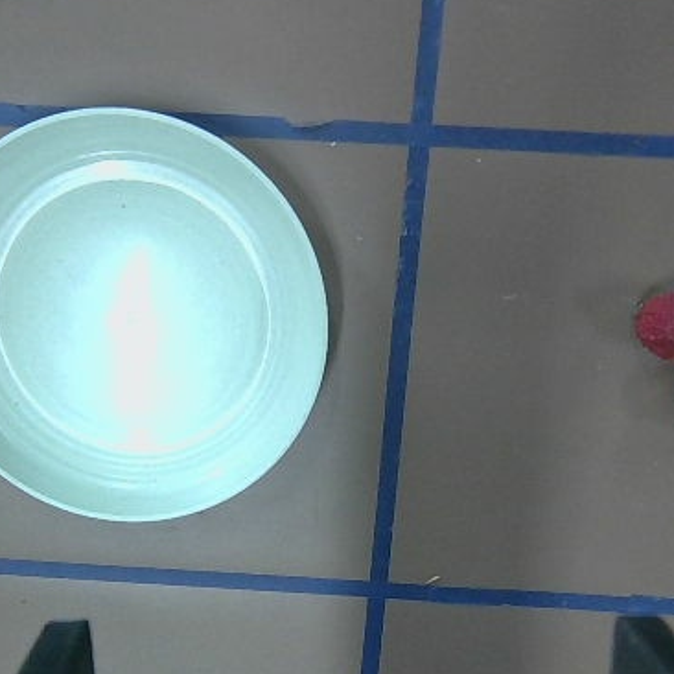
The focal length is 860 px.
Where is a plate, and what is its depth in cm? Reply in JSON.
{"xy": [120, 308], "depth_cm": 42.9}
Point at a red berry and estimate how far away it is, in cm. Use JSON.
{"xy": [673, 319], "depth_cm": 40.1}
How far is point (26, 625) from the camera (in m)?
0.492
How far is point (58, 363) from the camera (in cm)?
43.8
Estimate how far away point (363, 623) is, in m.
0.482
